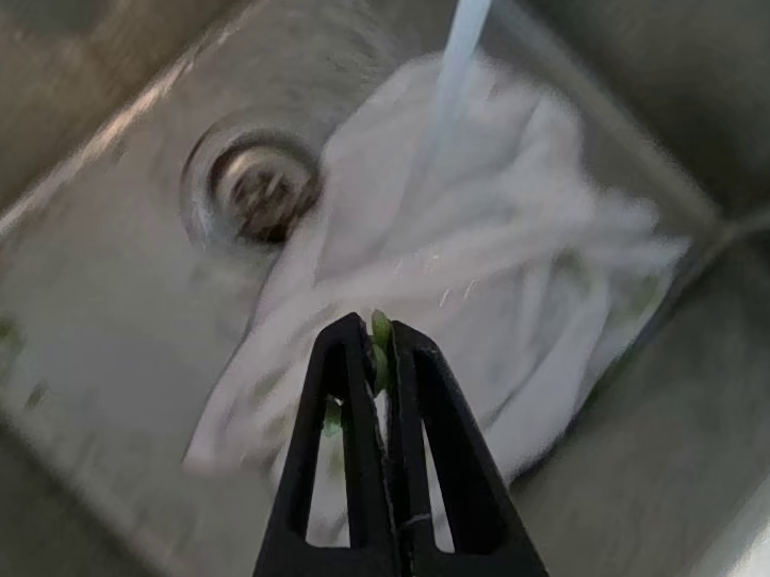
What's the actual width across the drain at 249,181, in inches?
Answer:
Approximately 4.1 in.
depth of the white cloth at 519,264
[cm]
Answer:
50.6 cm.
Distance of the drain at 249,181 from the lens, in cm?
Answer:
About 52.0 cm from the camera.
